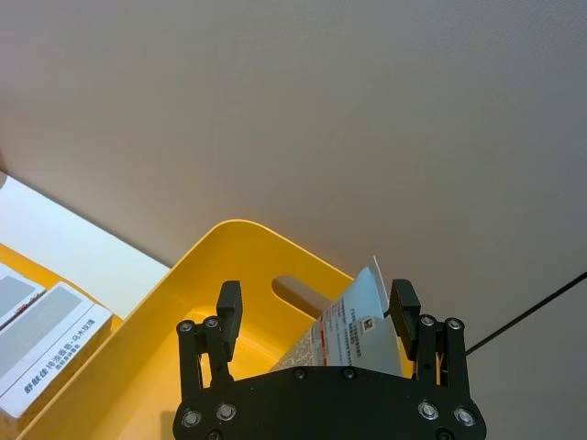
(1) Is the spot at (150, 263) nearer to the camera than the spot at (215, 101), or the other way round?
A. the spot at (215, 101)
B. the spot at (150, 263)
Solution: A
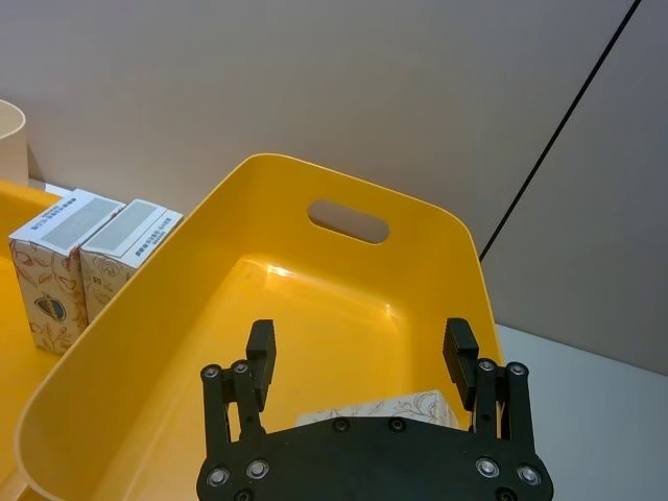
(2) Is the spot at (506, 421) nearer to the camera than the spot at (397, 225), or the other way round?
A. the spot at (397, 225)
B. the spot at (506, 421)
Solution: B
